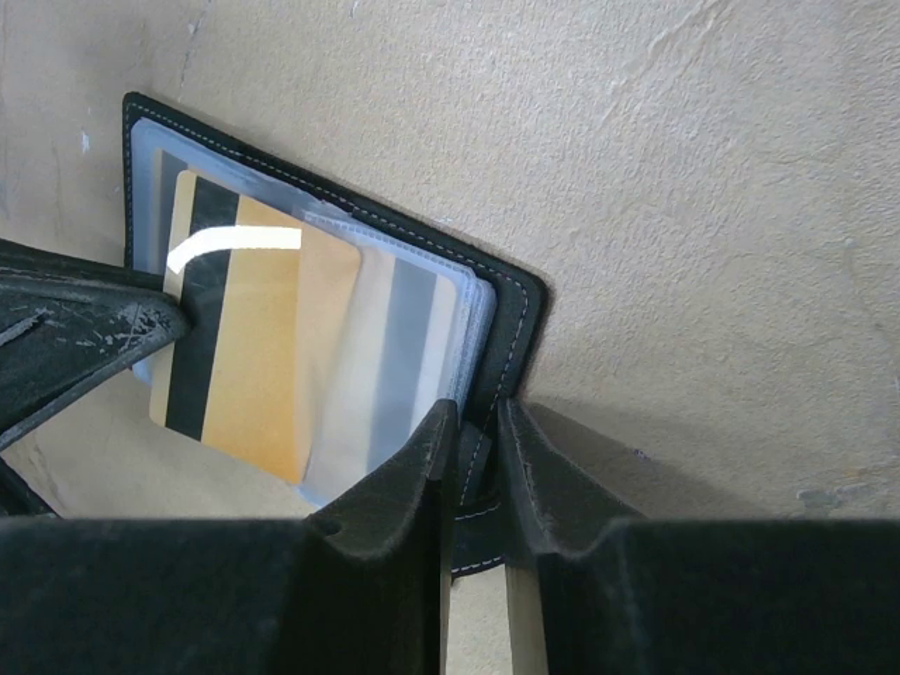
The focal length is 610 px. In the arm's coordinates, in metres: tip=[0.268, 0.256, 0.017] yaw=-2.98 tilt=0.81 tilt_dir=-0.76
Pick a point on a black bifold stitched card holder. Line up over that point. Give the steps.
Black bifold stitched card holder: pixel (447, 303)
Spot straight below the gripper: (476, 410)
Offset right in the picture ≈ -0.006 m
Offset up in the picture ≈ 0.026 m
Picture right, in the arm's axes = (cos(yaw), sin(yaw)) = (cos(-2.98), sin(-2.98)) = (-0.987, -0.161)
Picture up, in the arm's axes = (-sin(yaw), cos(yaw)) = (0.161, -0.987)
Move = offset right * picture right + offset up * picture up = -0.006 * (-0.987, -0.161) + 0.026 * (0.161, -0.987) = (0.010, -0.025) m
Target = tip + move = (0.268, 0.256) + (0.010, -0.025) = (0.278, 0.231) m
Length of the move = sqrt(0.010^2 + (-0.025)^2) = 0.027 m
Lined up already (within 0.02 m)? 0.027 >= 0.02, so no
